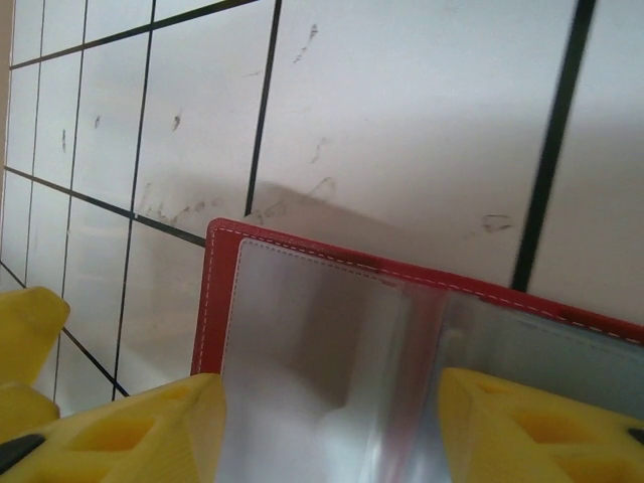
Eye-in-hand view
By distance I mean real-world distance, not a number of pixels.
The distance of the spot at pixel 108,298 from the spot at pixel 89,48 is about 16.7cm.
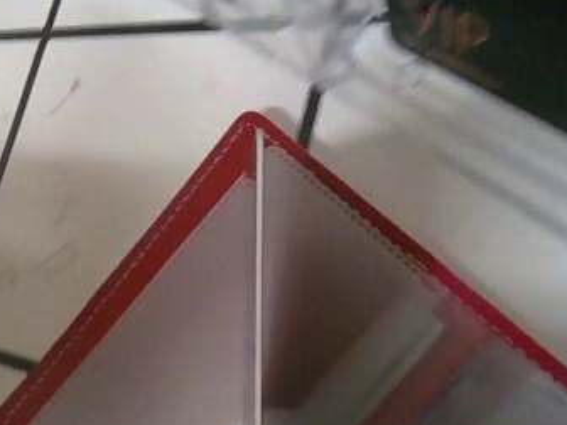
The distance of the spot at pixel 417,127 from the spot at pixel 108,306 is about 8.6cm.
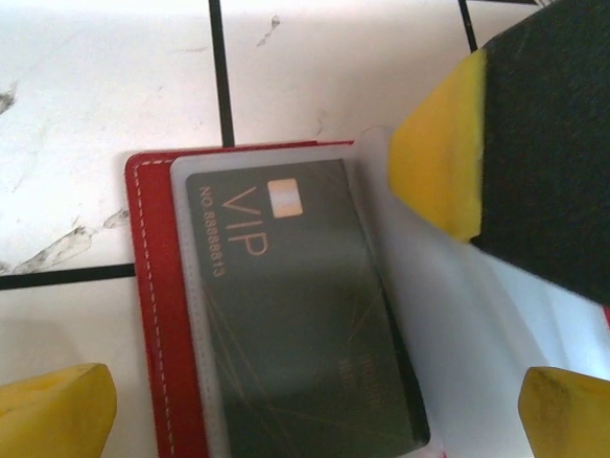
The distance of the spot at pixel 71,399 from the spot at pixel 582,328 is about 14.5cm.
